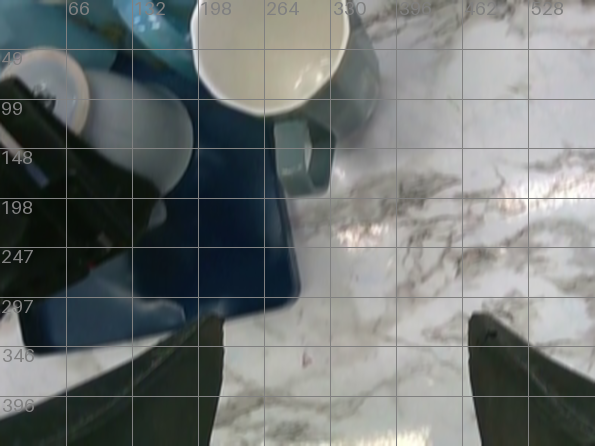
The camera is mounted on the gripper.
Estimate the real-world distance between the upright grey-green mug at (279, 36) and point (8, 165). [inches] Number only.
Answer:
5.8
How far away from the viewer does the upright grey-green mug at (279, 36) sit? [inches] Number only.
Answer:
12.4
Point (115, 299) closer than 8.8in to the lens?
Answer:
no
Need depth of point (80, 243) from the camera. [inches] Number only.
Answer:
12.1
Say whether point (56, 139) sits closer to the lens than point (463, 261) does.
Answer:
yes
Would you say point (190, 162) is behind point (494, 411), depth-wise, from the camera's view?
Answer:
yes
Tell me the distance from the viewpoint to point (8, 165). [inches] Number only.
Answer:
11.4
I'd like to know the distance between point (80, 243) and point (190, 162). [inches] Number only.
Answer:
5.2
